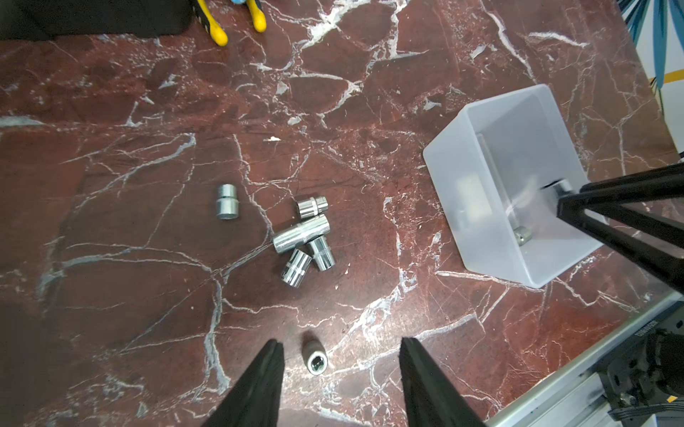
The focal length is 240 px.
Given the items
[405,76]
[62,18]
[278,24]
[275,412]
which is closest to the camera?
[275,412]

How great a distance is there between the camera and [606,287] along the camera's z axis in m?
0.30

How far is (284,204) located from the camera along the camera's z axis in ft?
0.70

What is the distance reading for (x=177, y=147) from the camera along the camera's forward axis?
0.641 ft

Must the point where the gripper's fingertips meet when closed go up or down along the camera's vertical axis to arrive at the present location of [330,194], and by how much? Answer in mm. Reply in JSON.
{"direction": "up", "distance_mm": 67}

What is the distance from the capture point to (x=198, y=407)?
173 millimetres

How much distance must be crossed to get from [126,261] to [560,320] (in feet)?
1.42

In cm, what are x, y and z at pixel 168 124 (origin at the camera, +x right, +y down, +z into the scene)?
(-14.1, -6.8, 19.6)

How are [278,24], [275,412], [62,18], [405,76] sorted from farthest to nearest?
[405,76]
[278,24]
[62,18]
[275,412]

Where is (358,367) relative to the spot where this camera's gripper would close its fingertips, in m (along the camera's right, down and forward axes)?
(0.015, 0.075, 0.112)

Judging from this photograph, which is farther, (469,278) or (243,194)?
(469,278)

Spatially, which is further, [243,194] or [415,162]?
[415,162]

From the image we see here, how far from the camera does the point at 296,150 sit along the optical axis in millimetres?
223

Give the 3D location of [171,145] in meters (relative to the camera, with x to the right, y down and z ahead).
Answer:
(-0.138, -0.052, 0.195)

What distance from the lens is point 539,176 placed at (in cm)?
24.9

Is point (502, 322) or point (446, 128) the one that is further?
point (502, 322)

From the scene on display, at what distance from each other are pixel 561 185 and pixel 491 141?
8.3cm

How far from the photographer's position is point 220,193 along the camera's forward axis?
0.615 feet

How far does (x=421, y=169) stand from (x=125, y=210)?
0.865 feet

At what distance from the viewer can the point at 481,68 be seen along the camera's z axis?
1.001ft

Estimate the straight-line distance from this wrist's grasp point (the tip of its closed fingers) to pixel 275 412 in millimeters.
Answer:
30

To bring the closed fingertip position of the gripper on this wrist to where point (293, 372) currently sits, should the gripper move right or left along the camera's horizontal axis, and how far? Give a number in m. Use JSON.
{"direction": "left", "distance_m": 0.038}

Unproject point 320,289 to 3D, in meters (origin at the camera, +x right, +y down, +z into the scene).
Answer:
(-0.017, 0.062, 0.209)

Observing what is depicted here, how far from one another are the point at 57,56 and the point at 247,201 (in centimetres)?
17.4

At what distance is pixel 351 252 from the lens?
8.73 inches

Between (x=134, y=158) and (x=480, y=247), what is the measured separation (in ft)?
0.98

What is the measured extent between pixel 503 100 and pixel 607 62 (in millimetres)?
365
